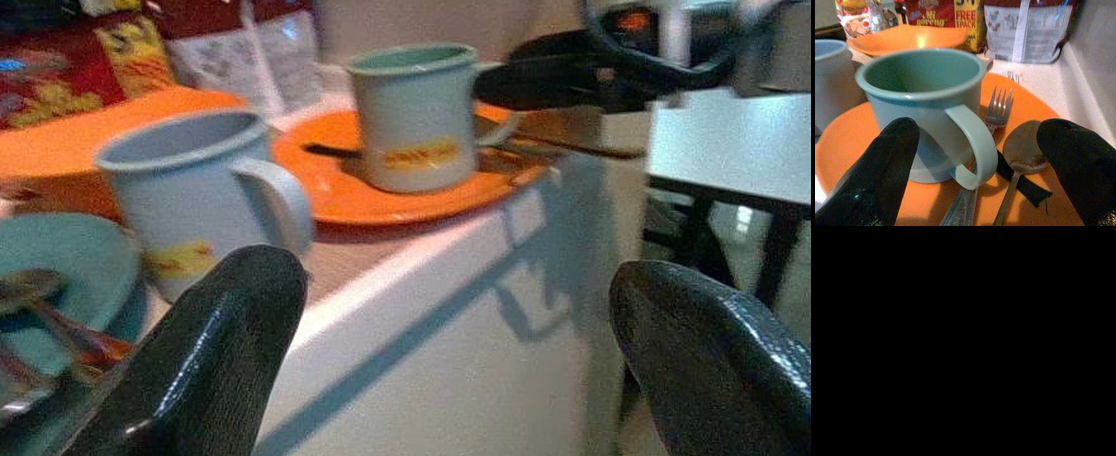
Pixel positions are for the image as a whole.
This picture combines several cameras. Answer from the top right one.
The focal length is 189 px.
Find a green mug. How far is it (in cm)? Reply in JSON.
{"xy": [925, 108], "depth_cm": 10.0}
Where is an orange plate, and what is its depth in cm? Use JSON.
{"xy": [842, 141], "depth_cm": 16.9}
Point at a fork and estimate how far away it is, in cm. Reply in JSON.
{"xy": [996, 110], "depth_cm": 21.1}
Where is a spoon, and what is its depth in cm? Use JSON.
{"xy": [1019, 155], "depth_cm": 15.2}
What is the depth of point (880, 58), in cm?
14.0
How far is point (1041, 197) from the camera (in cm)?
12.6
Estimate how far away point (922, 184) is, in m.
0.140
